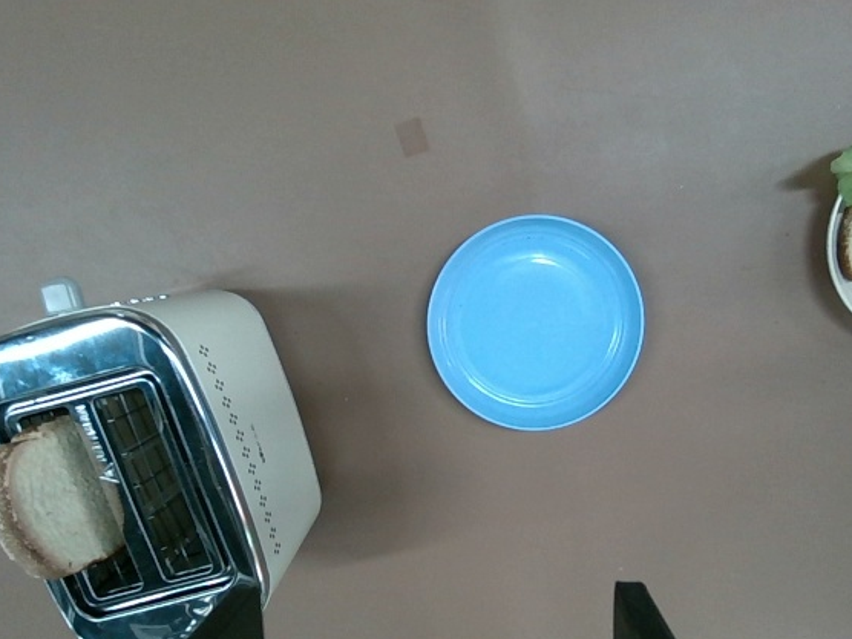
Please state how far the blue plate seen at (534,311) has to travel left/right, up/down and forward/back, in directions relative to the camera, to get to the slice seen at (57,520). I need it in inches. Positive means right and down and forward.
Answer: (-12.7, 6.0, -7.0)
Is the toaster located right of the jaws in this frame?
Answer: No.
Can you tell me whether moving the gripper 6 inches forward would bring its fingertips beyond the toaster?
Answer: No.
